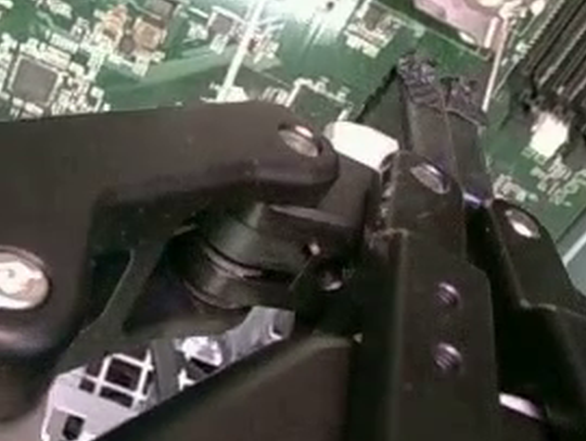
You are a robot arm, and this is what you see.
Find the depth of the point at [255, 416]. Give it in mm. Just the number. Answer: 75
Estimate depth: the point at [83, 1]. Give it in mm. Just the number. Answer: 231
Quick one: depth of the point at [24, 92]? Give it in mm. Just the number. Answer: 250
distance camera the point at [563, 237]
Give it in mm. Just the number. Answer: 266
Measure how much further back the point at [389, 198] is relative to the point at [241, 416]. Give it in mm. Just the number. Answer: 40
